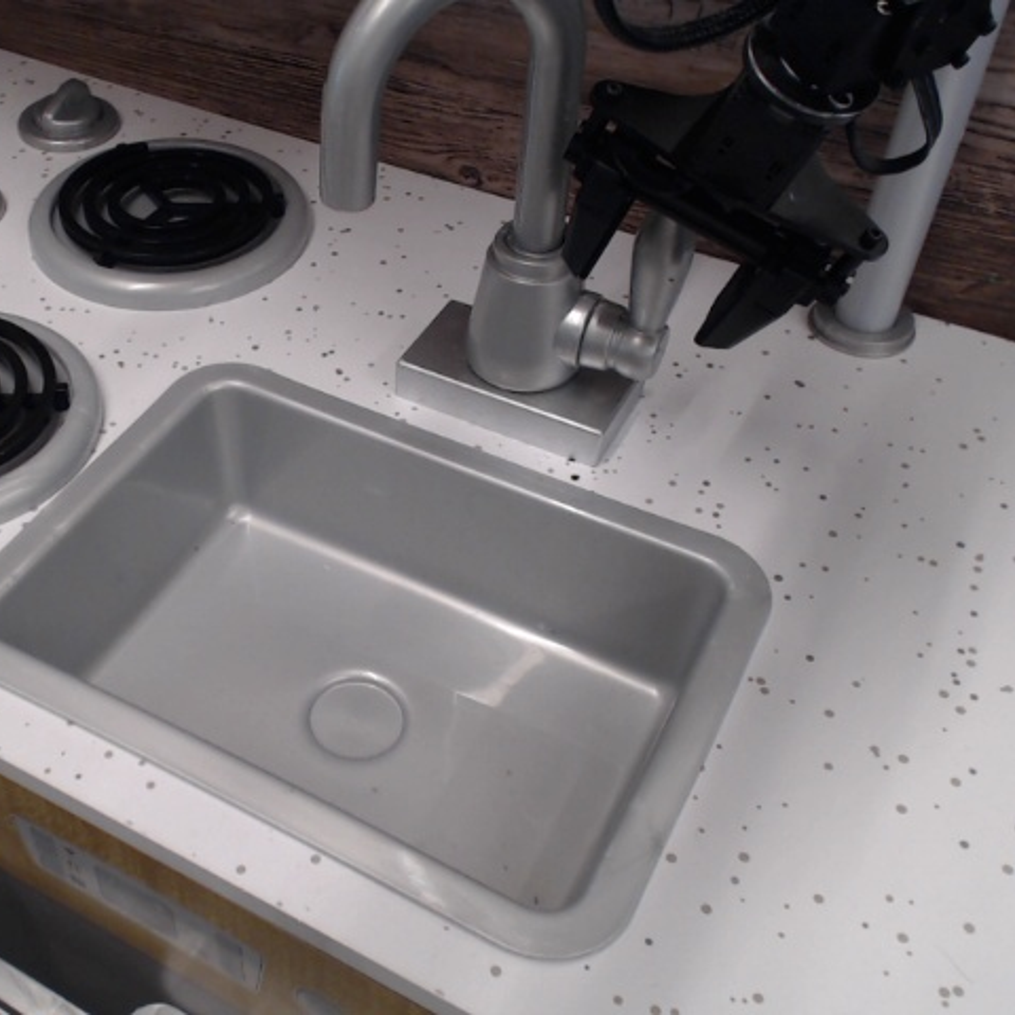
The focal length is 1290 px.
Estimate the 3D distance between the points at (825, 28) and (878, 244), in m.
0.082
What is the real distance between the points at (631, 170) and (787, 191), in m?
0.049
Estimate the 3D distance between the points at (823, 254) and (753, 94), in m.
0.066
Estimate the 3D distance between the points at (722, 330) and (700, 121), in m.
0.072
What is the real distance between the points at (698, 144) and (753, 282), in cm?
5.0
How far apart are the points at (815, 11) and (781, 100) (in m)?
0.023
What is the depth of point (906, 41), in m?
0.327
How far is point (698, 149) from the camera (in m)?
0.389
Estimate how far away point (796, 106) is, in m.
0.350
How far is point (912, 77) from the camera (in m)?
0.346
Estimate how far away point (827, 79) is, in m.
0.345
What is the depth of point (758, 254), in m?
0.417
